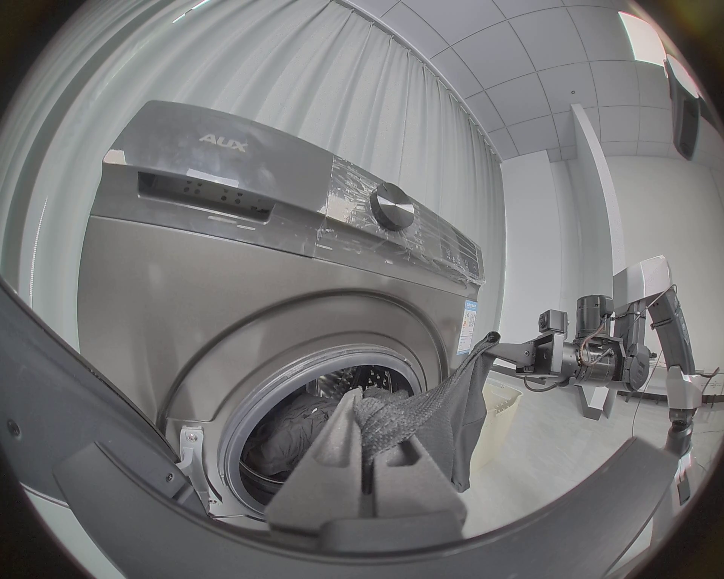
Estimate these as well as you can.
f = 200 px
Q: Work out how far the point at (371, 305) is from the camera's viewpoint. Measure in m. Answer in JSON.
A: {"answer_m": 0.229}
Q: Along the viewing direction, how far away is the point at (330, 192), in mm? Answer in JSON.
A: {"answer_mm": 178}
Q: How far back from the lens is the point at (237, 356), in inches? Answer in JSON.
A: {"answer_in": 6.0}
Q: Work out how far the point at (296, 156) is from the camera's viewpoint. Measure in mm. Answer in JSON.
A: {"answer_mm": 161}
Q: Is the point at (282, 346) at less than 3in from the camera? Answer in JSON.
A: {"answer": false}
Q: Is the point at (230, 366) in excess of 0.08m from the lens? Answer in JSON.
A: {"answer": true}
